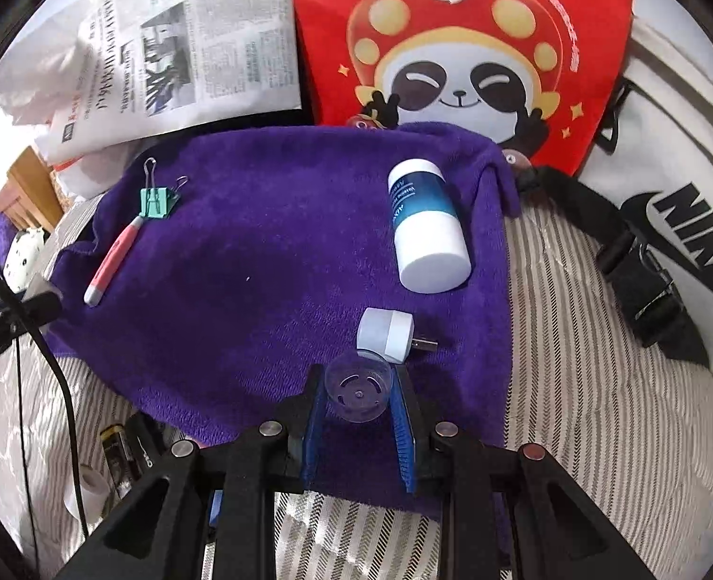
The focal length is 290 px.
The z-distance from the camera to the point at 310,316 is 149 mm.
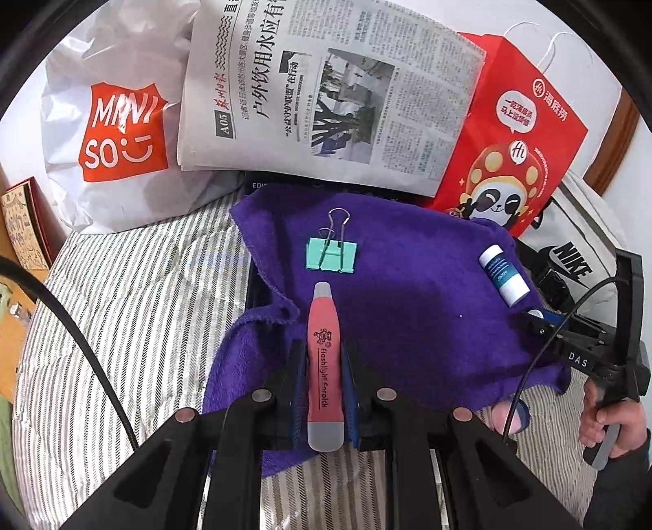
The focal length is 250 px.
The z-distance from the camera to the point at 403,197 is 260 mm.
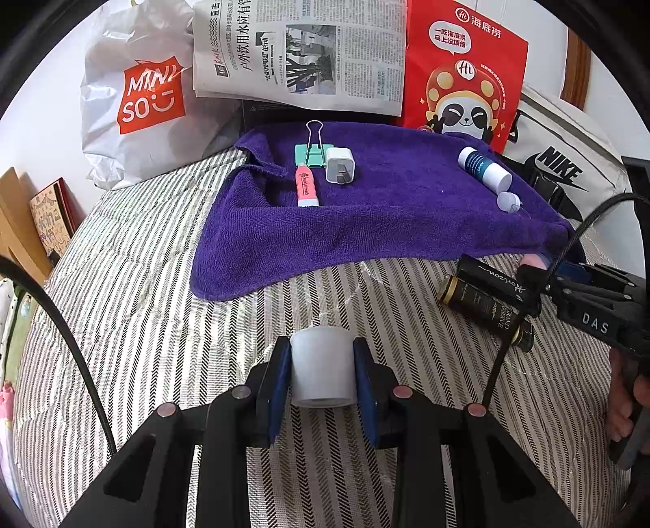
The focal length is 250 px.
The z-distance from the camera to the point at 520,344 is 118 mm.
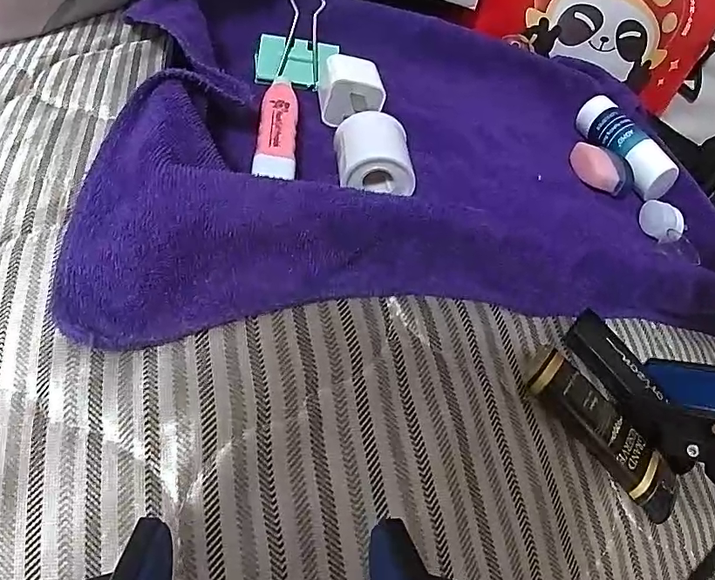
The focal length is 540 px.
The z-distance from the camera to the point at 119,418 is 131 mm.
